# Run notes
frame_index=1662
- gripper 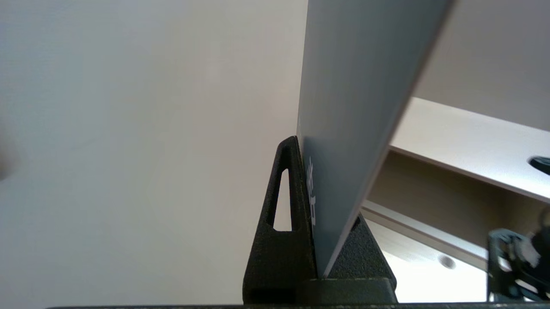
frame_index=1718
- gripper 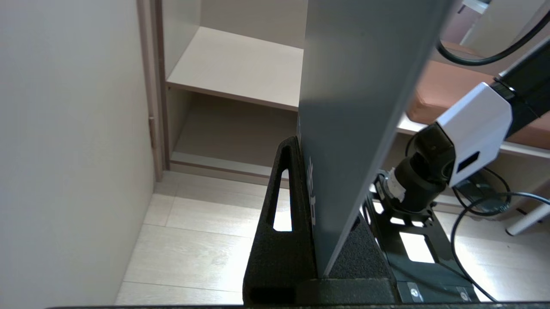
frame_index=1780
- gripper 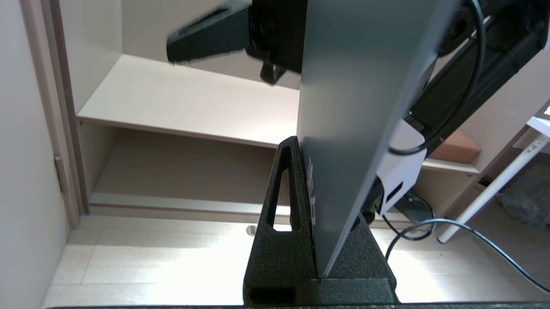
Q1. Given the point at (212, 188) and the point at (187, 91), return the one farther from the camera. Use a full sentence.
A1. From the camera's viewpoint, the farther of the point at (212, 188) and the point at (187, 91) is the point at (212, 188).

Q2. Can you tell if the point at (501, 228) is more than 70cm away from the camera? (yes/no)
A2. yes

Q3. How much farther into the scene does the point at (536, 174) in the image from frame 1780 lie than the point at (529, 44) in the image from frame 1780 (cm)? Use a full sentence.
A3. Along the optical axis, the point at (536, 174) in the image from frame 1780 lies beyond the point at (529, 44) in the image from frame 1780 by 131.8cm.

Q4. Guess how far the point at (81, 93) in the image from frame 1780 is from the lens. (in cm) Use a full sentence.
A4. The image puts the point at (81, 93) in the image from frame 1780 at a depth of 72.2cm.

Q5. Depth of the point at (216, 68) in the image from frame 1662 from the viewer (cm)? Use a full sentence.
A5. Seen from the camera, the point at (216, 68) in the image from frame 1662 lies at a depth of 42.3cm.

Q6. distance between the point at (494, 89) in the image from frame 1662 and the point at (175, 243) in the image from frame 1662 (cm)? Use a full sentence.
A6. The segment joining the point at (494, 89) in the image from frame 1662 and the point at (175, 243) in the image from frame 1662 has a length of 125.4cm.

